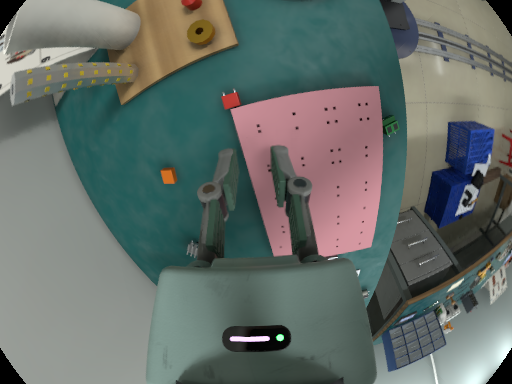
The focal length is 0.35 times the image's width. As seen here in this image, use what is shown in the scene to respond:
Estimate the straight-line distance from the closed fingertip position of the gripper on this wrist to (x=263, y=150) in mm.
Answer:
60

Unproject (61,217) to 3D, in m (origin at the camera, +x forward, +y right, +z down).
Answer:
(0.211, -0.397, 0.052)

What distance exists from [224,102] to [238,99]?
15mm

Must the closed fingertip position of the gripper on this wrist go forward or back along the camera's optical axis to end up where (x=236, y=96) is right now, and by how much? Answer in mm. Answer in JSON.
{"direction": "forward", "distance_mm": 29}

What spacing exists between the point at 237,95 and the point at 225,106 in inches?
0.67

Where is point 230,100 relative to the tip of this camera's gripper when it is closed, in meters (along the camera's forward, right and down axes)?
(0.032, -0.025, -0.077)

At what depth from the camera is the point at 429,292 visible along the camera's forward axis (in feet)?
1.59

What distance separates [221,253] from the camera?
90 millimetres

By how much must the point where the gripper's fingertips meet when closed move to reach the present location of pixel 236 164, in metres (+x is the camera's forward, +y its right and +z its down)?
(0.003, -0.014, -0.005)

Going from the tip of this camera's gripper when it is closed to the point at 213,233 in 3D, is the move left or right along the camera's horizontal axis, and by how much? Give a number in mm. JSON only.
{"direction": "left", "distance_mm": 19}

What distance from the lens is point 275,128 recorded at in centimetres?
17.5

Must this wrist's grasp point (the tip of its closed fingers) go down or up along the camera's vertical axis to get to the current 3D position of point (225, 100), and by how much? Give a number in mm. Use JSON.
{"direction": "up", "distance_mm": 78}

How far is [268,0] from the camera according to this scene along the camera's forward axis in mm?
112

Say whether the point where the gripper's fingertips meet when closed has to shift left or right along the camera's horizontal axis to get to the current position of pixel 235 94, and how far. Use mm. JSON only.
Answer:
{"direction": "left", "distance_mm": 20}

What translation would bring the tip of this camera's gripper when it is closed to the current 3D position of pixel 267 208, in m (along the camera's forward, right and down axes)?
(0.089, 0.016, 0.037)

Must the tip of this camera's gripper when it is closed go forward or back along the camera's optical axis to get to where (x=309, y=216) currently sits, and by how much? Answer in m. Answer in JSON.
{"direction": "back", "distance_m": 0.041}

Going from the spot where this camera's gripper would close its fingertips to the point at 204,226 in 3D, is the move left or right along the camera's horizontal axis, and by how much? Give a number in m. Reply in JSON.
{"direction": "left", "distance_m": 0.024}

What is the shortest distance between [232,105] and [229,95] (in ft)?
0.04

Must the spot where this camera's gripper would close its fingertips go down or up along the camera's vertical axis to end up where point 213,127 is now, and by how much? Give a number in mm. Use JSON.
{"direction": "up", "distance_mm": 57}

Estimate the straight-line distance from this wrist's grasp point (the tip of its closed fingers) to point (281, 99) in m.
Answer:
0.08
